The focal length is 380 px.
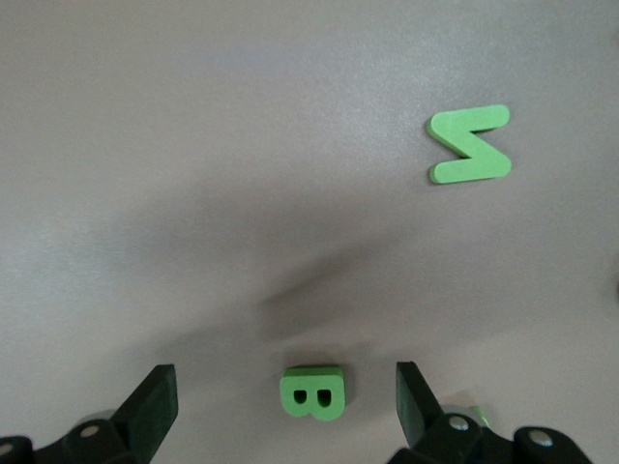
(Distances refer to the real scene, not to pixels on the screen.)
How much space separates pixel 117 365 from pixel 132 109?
0.423ft

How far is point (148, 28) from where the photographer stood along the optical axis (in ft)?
0.53

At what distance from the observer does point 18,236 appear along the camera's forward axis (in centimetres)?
18.3

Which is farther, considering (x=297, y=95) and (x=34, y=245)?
(x=34, y=245)

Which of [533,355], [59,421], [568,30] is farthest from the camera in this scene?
[59,421]

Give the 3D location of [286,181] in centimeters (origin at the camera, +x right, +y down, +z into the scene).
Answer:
(-1.1, -2.4, 17.0)

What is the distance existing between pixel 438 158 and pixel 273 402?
0.473ft

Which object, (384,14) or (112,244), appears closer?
(384,14)

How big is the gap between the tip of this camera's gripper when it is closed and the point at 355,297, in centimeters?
4.5

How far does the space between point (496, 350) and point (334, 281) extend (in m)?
0.09

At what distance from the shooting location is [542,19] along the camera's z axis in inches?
5.94

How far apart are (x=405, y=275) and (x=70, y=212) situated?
0.16m

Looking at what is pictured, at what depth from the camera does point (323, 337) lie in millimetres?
182

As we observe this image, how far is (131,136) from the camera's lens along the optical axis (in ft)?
0.56

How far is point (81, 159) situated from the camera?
0.17 meters

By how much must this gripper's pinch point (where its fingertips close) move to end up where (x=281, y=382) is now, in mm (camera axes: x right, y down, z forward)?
(-3, 12, 15)

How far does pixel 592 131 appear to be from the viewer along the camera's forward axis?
0.516 feet

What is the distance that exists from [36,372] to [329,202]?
180 mm

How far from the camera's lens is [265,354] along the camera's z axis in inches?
7.32

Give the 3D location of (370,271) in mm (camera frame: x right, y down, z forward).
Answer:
(28, 18, 175)

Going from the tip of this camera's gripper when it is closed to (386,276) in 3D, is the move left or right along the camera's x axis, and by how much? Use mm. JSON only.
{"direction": "right", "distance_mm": 46}

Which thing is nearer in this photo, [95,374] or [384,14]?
[384,14]

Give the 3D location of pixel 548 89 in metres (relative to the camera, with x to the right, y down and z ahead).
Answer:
(0.100, -0.061, 0.155)

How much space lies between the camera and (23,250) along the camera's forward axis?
18.4cm

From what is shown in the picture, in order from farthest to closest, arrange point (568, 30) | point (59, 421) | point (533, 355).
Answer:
point (59, 421) > point (533, 355) > point (568, 30)

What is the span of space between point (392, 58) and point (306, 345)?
0.14 metres

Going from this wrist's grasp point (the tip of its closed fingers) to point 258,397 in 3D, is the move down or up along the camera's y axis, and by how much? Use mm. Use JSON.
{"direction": "down", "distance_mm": 24}
